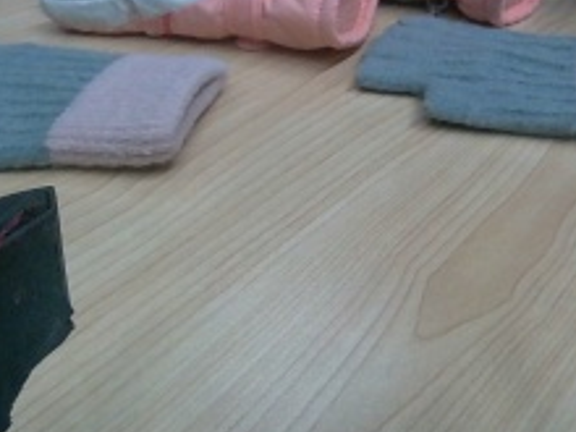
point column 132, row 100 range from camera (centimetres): 23.1
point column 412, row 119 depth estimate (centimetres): 25.1
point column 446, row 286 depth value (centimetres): 17.4
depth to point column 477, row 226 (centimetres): 19.5
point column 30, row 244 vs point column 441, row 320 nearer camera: point column 30, row 244
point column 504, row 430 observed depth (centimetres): 13.9
